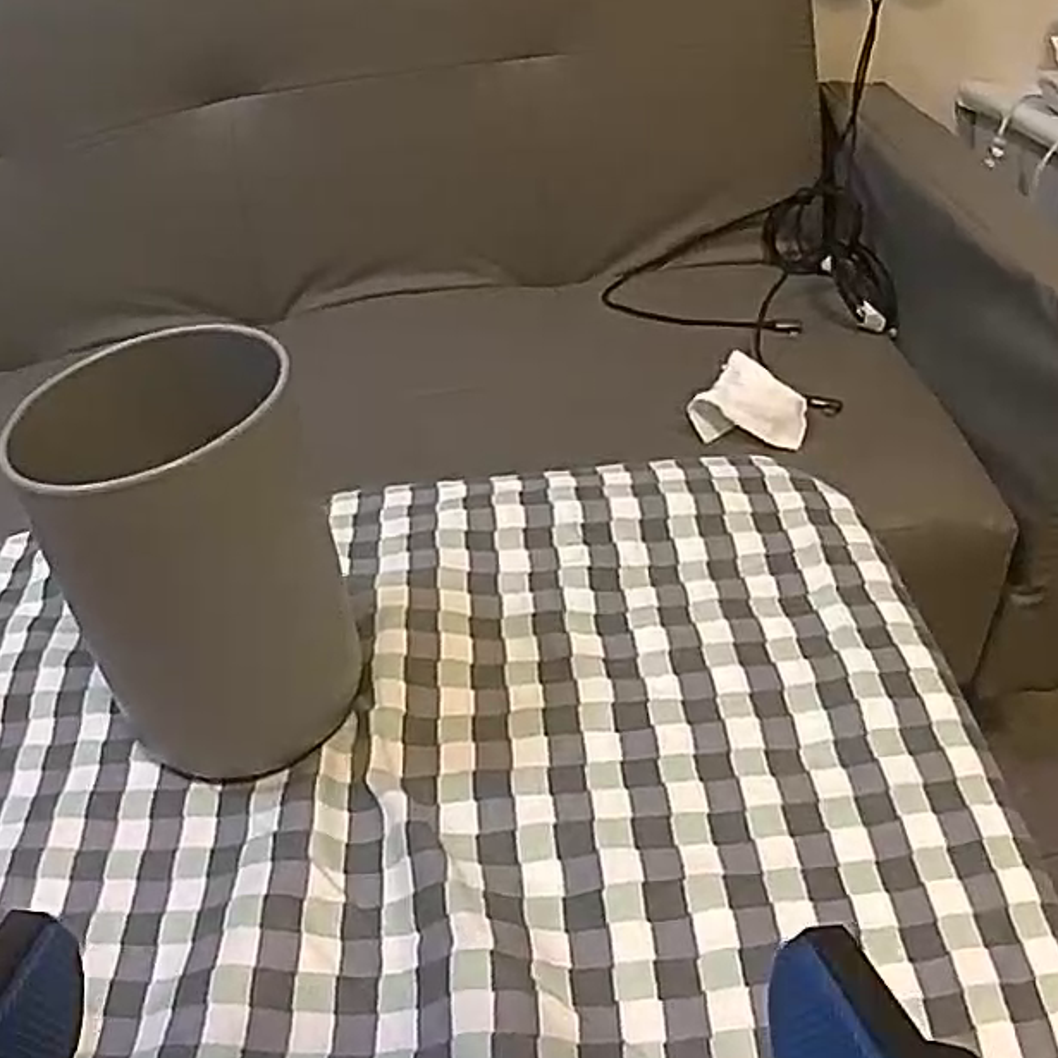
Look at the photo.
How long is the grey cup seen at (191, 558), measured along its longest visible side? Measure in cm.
The true length of the grey cup seen at (191, 558), not its pixel size, is 11.8 cm.
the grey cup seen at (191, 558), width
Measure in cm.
The span of the grey cup seen at (191, 558) from edge to edge is 6.4 cm.
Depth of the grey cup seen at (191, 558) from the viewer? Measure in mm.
The grey cup seen at (191, 558) is at a depth of 225 mm.
